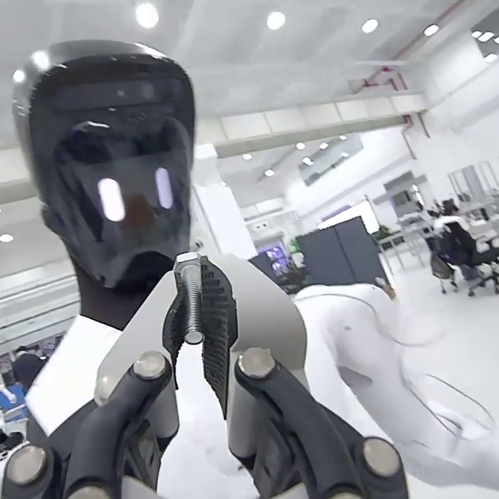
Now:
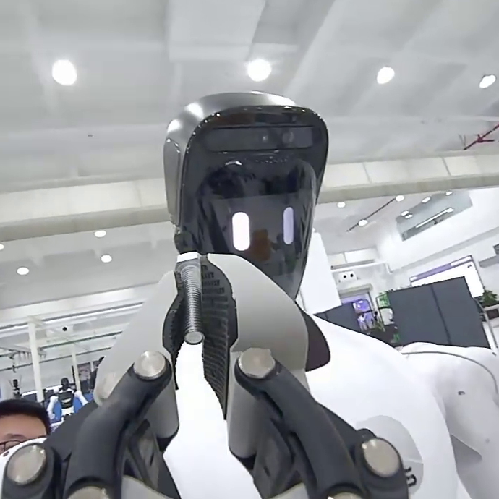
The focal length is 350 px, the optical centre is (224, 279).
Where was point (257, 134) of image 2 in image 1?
[112, 89]
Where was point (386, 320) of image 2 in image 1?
[298, 264]
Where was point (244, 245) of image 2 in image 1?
[119, 214]
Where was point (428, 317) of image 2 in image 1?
[333, 256]
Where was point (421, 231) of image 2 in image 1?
[321, 176]
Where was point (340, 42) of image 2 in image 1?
out of view
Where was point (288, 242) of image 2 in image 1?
[166, 206]
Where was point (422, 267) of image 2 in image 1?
[325, 210]
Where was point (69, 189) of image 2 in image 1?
out of view
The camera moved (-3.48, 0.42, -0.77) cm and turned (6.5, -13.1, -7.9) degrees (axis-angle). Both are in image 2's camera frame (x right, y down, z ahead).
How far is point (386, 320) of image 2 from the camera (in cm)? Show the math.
In image 1: (298, 264)
Lens distortion: small
Without the rotation = (298, 264) rotated by (-6.5, 13.1, 7.9) degrees = (386, 321)
Parallax in y = 321 − 320 = 1 px, too small to triangulate
Depth by eye ≈ 556.7 cm
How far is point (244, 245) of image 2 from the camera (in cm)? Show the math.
In image 1: (119, 214)
Lens distortion: small
Without the rotation = (119, 214) rotated by (-6.5, 13.1, 7.9) degrees = (209, 248)
Parallax in x = 209 − 244 = -35 px
Pixels from centre = 209 − 224 = -15 px
Depth = (focal length × move right − pixels from centre × move ahead) ÷ parallax = (350 × (-3.48) − (-15) × (-0.77)) ÷ (-35) = (-1218 − 11.55) ÷ (-35) = -1229.55 ÷ (-35) = 35.1 cm
